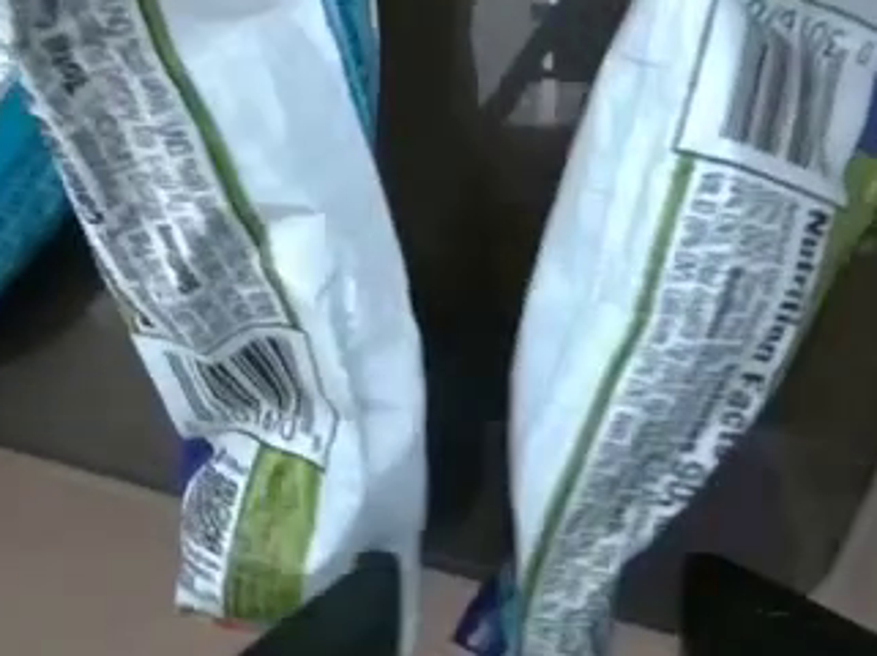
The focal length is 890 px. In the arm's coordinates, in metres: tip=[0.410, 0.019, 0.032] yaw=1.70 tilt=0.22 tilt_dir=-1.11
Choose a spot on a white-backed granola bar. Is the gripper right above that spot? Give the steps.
White-backed granola bar: at (635, 375)
Going straight down, the gripper lands at: (547, 588)
Gap right in the picture ~ 0.008 m
Gap up in the picture ~ 0.028 m
Picture right, in the arm's axes = (cos(yaw), sin(yaw)) = (cos(1.70), sin(1.70)) = (-0.129, 0.992)
Picture up, in the arm's axes = (-sin(yaw), cos(yaw)) = (-0.992, -0.129)
Move = gap right * picture right + gap up * picture up = 0.008 * (-0.129, 0.992) + 0.028 * (-0.992, -0.129) = (-0.029, 0.004) m
Target = tip + move = (0.410, 0.019) + (-0.029, 0.004) = (0.381, 0.023) m
Distance to move = sqrt((-0.029)**2 + 0.004**2) = 0.029 m
Lined up (within 0.02 m)? 0.029 >= 0.02, so no
